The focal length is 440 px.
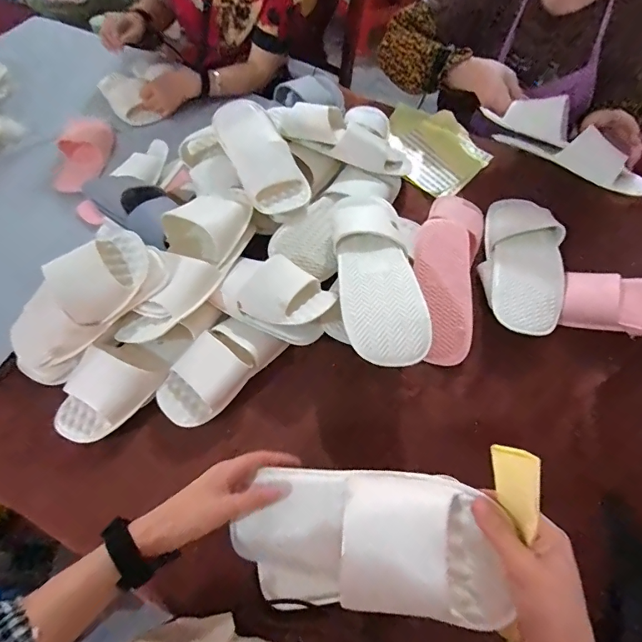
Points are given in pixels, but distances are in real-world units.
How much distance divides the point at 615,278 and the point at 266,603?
66.2cm

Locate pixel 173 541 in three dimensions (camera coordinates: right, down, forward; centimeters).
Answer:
(-13.6, 20.4, 40.8)

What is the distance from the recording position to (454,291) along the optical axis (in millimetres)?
680

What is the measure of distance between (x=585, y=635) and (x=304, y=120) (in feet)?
2.537

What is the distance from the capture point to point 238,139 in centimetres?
74.7

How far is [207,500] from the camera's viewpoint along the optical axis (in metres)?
0.430

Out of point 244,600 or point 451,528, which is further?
point 244,600

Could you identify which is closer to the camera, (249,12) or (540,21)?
(540,21)

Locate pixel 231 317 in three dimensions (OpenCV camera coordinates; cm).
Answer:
(-13.4, -0.5, 66.3)

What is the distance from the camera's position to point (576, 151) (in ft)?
2.408

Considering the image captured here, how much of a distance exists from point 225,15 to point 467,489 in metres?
1.199

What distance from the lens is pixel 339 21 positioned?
56.36 inches

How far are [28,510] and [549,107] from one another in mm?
999

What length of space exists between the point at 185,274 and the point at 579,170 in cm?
66.5

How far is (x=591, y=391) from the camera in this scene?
0.660 meters

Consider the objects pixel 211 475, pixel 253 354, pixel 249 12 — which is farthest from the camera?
pixel 249 12

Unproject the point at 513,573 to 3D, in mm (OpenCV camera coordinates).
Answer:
(148, 193, 338)

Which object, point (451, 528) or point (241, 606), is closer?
point (451, 528)

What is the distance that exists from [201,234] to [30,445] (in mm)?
394

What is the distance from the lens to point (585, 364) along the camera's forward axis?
2.165 ft

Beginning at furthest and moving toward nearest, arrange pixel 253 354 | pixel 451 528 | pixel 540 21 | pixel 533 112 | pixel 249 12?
pixel 249 12 > pixel 540 21 > pixel 533 112 > pixel 253 354 > pixel 451 528

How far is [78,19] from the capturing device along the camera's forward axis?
1432 millimetres

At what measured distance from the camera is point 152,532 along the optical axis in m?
0.401
